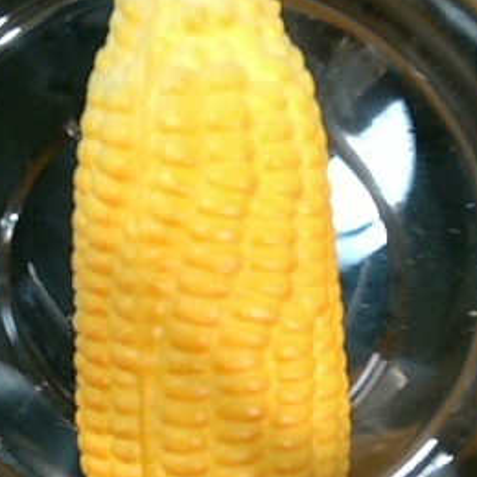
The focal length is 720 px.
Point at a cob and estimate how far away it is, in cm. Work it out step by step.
Pixel: (214, 409)
Edge pixels: (76, 285), (335, 266)
Apparent size = sqrt((335 - 76)^2 + (285 - 266)^2) = 260 px
True size: about 4.4 cm
Depth = focal length * true size / apparent size = 720 * 4.4 / 260 = 12.2 cm
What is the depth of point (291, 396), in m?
0.121
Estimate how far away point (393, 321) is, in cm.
25.6
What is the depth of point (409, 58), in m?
0.196
